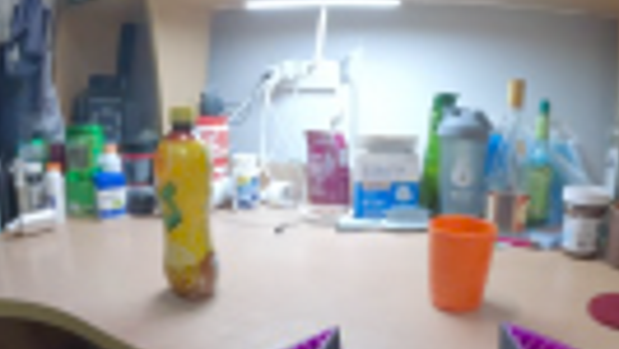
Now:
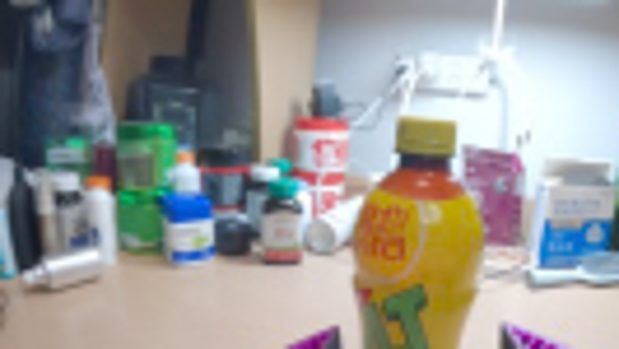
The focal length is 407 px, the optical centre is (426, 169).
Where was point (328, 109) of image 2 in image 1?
[212, 109]
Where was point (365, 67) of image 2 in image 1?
[247, 74]
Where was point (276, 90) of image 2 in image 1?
[176, 97]
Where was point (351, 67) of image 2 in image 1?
[236, 74]
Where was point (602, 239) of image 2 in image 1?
[411, 197]
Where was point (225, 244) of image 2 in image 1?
[135, 206]
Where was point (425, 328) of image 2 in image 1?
[179, 205]
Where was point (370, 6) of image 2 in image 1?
[250, 24]
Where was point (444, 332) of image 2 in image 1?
[190, 210]
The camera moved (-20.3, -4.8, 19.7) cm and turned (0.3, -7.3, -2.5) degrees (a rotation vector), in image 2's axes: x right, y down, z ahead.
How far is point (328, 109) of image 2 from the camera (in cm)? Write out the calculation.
In image 1: (212, 109)
Lens distortion: too large to triangulate
Depth ≈ 68.2 cm
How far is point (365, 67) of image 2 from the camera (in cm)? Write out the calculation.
In image 1: (247, 74)
Lens distortion: too large to triangulate
Depth ≈ 84.2 cm
